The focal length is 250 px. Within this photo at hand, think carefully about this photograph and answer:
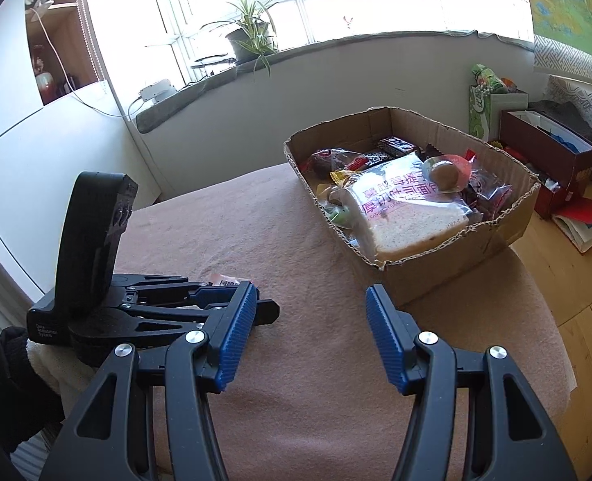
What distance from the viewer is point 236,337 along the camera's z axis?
86 mm

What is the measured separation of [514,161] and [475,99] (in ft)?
2.24

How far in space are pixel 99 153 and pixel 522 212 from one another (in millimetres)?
957

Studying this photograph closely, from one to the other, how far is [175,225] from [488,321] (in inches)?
16.32

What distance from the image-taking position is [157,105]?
0.66 meters

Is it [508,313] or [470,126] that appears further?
[470,126]

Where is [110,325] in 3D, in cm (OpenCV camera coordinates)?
(-9.7, 4.6, 10.1)

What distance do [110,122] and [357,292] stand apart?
3.036ft

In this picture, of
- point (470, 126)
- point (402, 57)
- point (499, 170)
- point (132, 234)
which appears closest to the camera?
point (499, 170)

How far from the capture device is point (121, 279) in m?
0.17

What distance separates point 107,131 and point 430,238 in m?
0.94

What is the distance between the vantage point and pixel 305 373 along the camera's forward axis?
0.514ft

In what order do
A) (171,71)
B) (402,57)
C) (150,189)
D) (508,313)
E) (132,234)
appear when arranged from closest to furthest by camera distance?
(508,313) → (132,234) → (402,57) → (150,189) → (171,71)

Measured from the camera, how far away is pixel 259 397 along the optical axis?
15.0 cm

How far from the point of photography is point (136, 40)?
665 millimetres

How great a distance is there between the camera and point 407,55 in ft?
1.77

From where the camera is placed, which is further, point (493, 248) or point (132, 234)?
point (132, 234)

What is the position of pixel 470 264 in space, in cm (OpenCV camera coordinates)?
(12.6, 1.9, 15.0)

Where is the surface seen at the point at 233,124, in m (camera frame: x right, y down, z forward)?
(-0.199, -0.359, 0.714)

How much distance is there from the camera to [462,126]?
0.67 meters

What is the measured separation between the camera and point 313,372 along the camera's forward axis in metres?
0.15

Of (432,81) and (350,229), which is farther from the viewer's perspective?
(432,81)

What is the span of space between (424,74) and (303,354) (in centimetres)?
80.6
